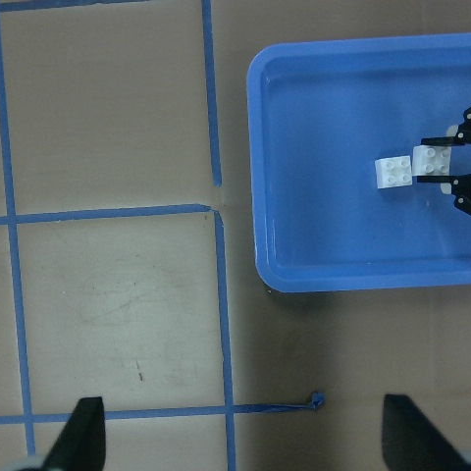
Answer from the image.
### Are my fingertips within 0.9 metres of the tray @ x=337, y=246?
1. No
2. Yes
2.

